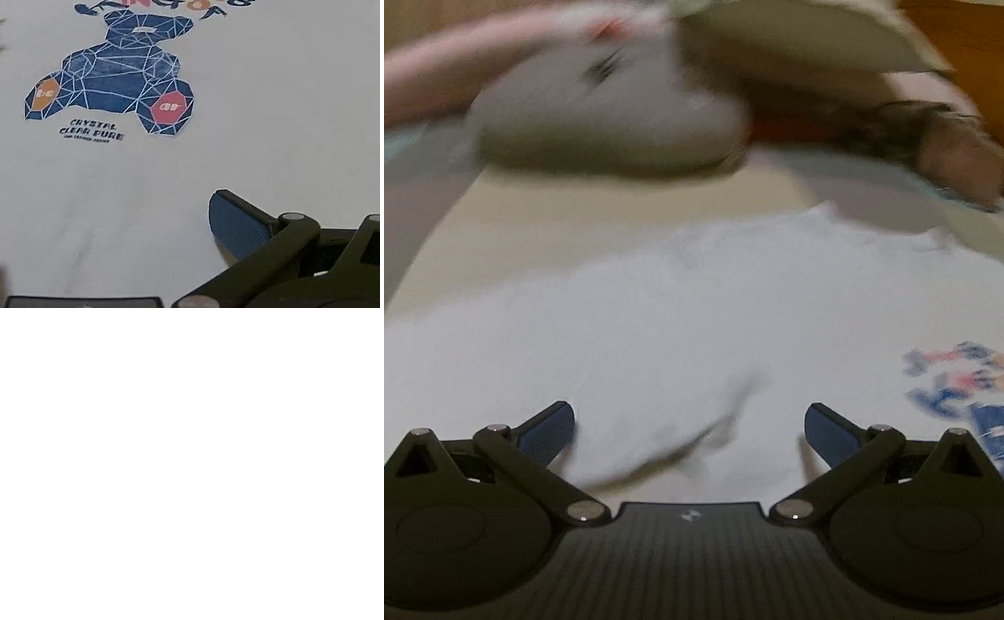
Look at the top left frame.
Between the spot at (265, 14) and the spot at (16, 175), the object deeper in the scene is the spot at (265, 14).
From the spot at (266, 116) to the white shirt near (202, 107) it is 1.4 in.
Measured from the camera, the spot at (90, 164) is 7.6 in away.
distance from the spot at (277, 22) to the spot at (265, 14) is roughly 0.6 in
